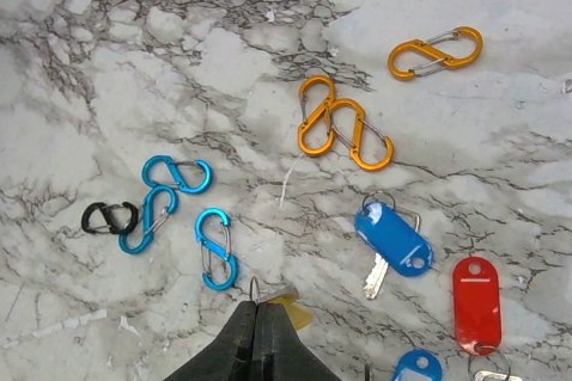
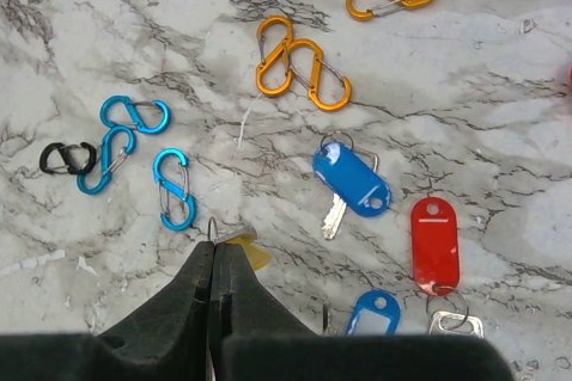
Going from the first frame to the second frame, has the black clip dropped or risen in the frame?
Risen

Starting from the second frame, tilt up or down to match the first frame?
Up

